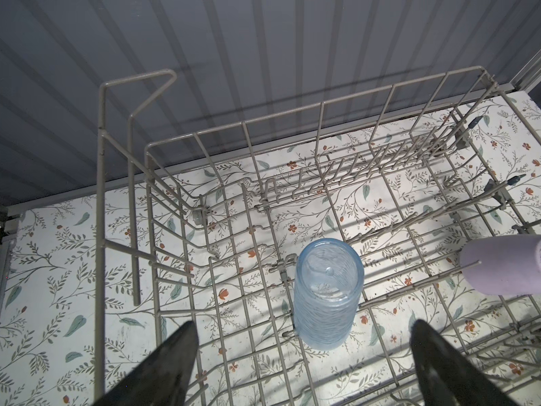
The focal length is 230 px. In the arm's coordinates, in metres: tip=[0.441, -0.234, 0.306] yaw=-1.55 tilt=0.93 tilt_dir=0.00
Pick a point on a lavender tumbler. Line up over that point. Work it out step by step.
Lavender tumbler: at (527, 264)
Where the gripper would land: (300, 325)
Gap right in the image ≈ 0.260 m
Gap up in the image ≈ 0.057 m
Image right, in the arm's axes = (cos(yaw), sin(yaw)) = (cos(-1.55), sin(-1.55)) = (0.021, -1.000)
Image up, in the arm's axes = (-sin(yaw), cos(yaw)) = (1.000, 0.021)
Move = gap right × image right + gap up × image up = 0.260 × (0.021, -1.000) + 0.057 × (1.000, 0.021) = (0.062, -0.259) m
New position = tip + move = (0.441, -0.234) + (0.062, -0.259) = (0.503, -0.493) m
Length of the move = √(0.062² + (-0.259)²) = 0.266 m
Lined up already (within 0.02 m)? 0.266 ≥ 0.02, so no
